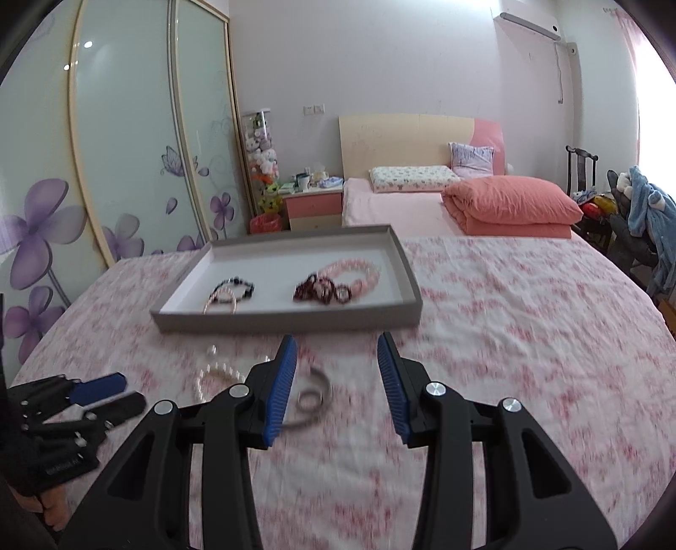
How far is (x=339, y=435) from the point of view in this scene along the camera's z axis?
6.73 inches

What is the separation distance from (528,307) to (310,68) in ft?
7.555

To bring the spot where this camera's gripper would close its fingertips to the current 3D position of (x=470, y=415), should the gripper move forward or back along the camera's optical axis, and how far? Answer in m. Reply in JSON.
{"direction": "back", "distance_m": 0.068}

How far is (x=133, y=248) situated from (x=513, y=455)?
52.90 inches

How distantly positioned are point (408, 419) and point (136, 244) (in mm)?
1321

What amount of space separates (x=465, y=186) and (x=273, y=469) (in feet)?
4.342

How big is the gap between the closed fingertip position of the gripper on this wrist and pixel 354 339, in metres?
0.132

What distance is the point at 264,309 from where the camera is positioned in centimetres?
31.1

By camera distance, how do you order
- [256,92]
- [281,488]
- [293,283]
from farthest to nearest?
[256,92] > [293,283] > [281,488]

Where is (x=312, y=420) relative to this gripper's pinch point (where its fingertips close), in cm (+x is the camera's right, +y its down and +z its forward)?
(-2.1, 7.9, 5.4)

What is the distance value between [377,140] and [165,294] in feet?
6.710

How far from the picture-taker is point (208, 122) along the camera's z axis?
1.468 metres

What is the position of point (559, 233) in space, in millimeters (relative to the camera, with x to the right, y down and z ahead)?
(1125, -208, 953)

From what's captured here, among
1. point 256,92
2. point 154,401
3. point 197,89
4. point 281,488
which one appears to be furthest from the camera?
point 256,92

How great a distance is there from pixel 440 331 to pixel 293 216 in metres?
1.889

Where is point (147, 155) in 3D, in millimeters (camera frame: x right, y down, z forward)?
(-977, -611, 966)

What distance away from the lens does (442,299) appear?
296 mm

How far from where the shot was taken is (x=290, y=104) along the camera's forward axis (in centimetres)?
184.5

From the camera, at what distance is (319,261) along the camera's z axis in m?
0.396

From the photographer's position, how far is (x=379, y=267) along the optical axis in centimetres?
35.7

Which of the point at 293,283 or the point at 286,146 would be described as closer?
the point at 293,283

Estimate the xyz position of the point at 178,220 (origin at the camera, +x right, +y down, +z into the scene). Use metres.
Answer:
(-0.924, -0.313, 1.284)

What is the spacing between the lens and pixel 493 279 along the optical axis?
1.029 ft

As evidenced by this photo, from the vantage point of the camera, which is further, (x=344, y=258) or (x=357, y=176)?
(x=357, y=176)

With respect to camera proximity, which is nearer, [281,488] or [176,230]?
[281,488]

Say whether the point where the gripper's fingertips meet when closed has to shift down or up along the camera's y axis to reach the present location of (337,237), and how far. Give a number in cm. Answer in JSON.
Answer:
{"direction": "up", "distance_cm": 9.8}

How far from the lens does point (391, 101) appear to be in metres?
1.797
